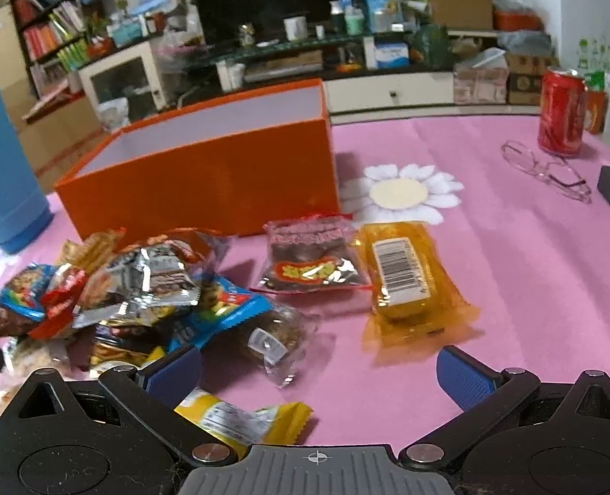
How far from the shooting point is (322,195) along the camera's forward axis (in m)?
0.32

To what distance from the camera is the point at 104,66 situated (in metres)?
1.55

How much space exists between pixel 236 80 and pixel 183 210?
1.45m

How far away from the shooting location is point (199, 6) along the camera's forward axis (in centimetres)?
156.4

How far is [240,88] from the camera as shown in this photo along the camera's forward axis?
1566 mm

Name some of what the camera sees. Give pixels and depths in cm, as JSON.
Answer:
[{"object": "orange box", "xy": [207, 176], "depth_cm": 31.0}, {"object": "red can", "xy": [560, 112], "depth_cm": 35.6}, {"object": "barcode", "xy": [404, 273], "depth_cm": 22.4}, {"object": "dark packet", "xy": [309, 258], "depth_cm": 26.8}, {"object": "yellow packet", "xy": [236, 419], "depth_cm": 16.7}]

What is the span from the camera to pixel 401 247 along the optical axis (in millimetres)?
241

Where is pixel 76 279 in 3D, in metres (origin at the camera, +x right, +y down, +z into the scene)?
(-0.181, 0.023, 0.247)

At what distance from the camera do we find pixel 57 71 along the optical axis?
5.765 ft

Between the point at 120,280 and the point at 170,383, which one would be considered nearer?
the point at 170,383

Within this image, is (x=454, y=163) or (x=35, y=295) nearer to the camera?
(x=35, y=295)

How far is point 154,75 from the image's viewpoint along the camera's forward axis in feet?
5.23

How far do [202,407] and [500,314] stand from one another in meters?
0.20

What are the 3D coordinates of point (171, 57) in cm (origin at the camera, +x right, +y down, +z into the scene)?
(-67.8, -95.7, 156.8)

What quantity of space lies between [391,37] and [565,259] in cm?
150.3

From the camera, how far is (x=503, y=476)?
0.147 ft

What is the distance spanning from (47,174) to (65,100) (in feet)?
1.81

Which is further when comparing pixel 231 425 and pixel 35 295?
pixel 35 295
